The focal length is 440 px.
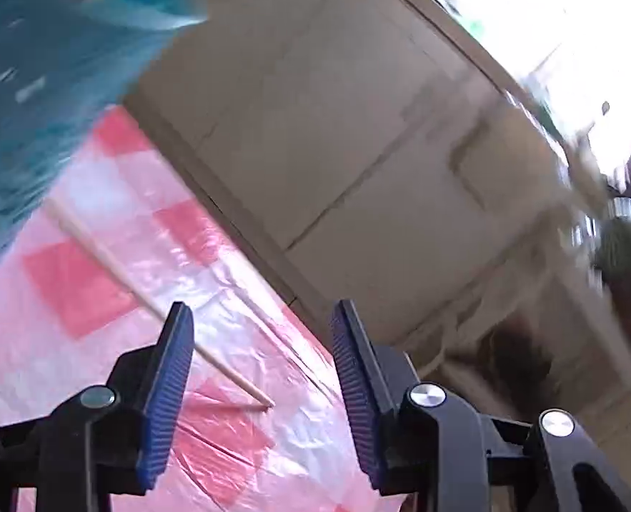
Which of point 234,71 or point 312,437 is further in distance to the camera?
point 234,71

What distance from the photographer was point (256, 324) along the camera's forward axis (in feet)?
0.96

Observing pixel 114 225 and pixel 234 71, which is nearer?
pixel 114 225

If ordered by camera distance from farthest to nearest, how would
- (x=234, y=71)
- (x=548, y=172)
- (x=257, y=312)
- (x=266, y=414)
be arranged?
(x=234, y=71) > (x=548, y=172) > (x=257, y=312) > (x=266, y=414)

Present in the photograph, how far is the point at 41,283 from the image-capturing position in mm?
189

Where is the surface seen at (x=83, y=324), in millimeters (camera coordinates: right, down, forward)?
(-114, 37, 196)

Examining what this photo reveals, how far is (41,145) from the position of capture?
0.298 ft

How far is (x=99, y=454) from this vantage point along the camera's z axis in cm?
6.5

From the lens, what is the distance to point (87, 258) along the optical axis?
22.3 cm

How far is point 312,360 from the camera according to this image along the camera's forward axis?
12.20 inches

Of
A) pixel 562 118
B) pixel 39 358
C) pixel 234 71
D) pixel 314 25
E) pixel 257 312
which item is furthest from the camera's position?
pixel 562 118

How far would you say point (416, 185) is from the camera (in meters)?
0.98

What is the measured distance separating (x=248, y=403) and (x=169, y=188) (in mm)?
175

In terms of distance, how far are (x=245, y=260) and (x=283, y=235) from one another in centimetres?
79.3

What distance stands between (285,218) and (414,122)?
1.315ft

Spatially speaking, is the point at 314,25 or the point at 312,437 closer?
the point at 312,437

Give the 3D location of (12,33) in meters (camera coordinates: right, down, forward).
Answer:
(-0.054, -0.039, 0.058)

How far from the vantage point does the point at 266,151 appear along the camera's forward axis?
1.07 m

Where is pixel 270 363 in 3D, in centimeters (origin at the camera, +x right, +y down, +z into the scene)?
(-2.8, 7.0, 27.7)

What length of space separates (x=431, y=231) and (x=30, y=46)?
987 millimetres

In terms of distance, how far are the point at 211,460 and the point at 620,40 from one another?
5.827 feet

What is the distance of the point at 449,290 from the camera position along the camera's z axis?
1021 mm

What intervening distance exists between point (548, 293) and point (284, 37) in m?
0.87
